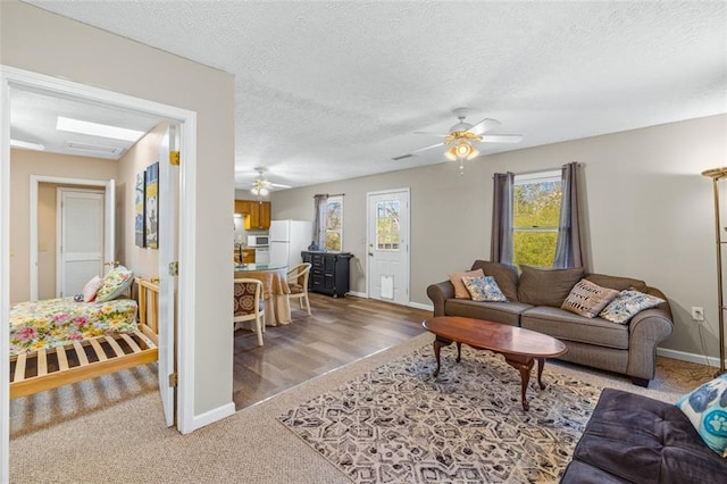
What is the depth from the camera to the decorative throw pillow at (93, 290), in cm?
376.2
